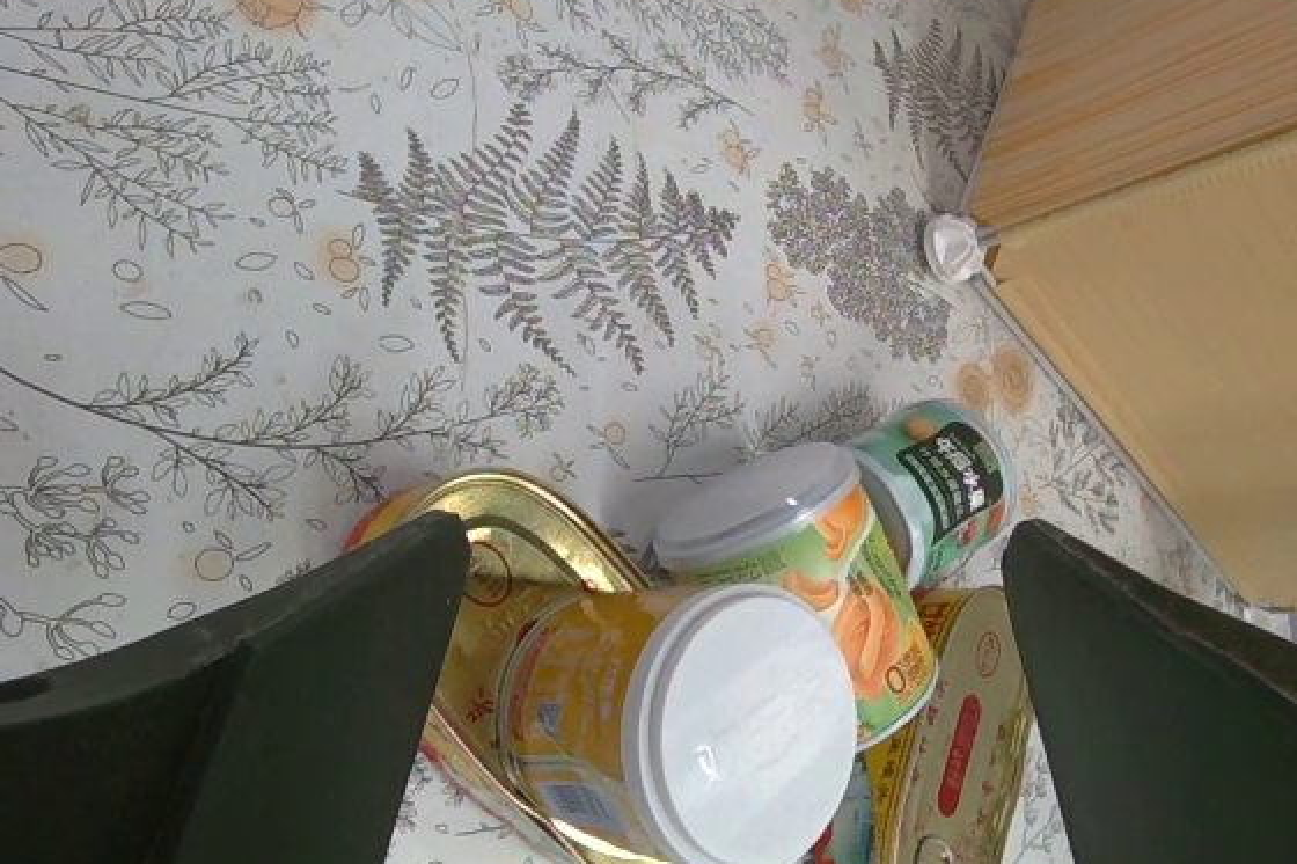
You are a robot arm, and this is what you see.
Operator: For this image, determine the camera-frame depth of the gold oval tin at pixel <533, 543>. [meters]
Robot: 0.257 m
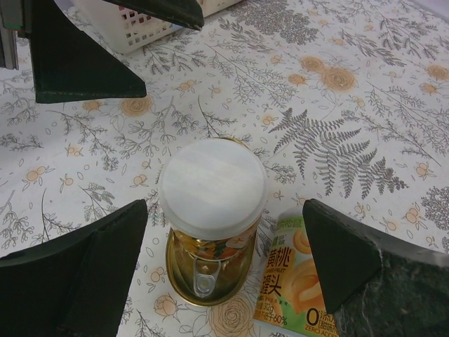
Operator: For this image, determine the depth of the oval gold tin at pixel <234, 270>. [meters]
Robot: 0.207 m
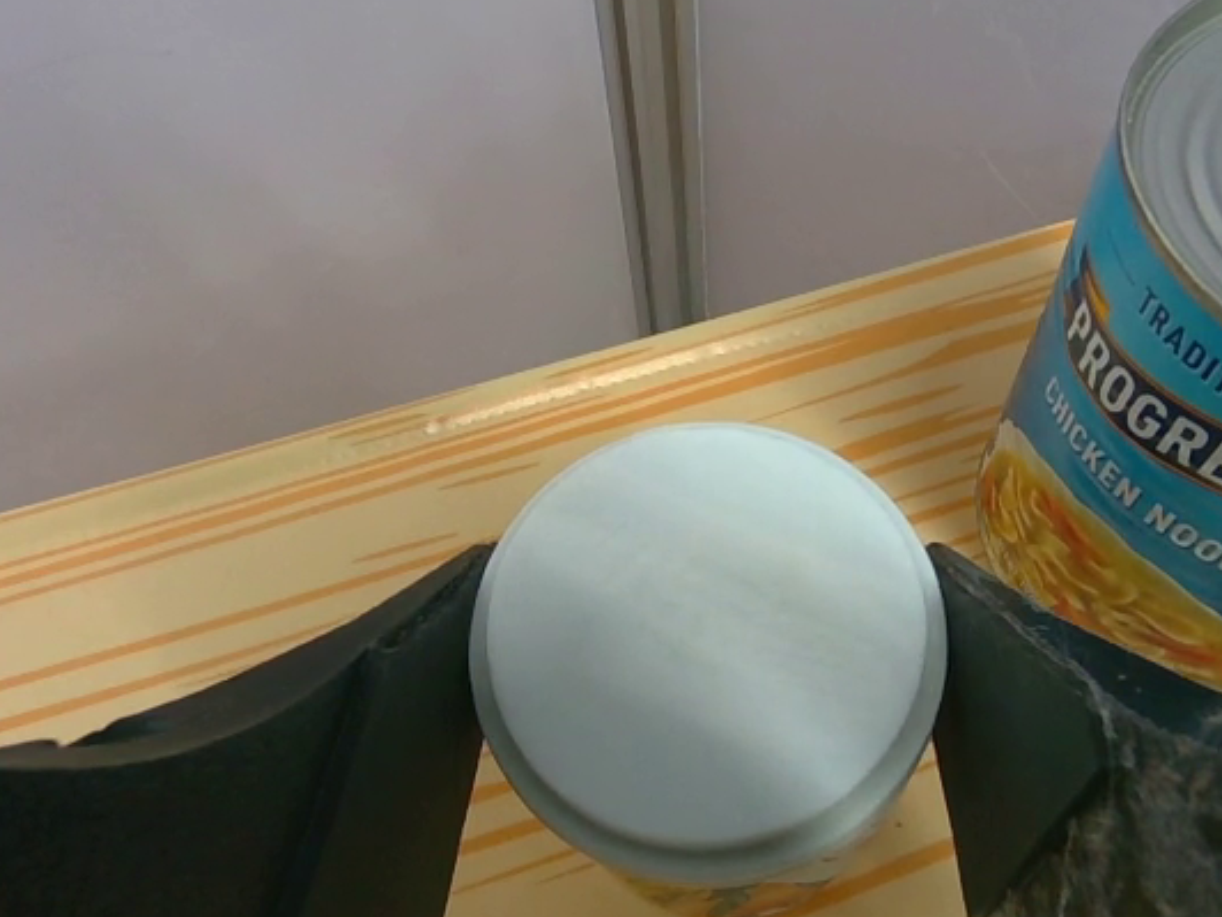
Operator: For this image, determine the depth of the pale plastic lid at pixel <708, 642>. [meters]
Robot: 0.121 m
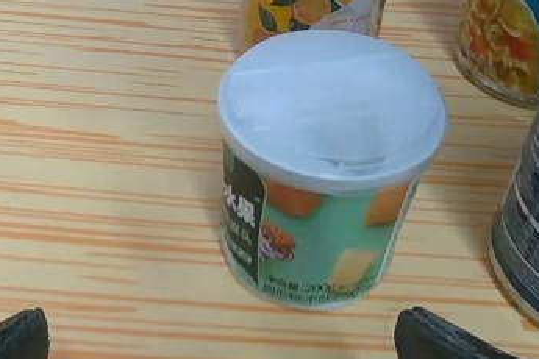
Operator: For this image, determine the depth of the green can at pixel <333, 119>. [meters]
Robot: 0.174 m
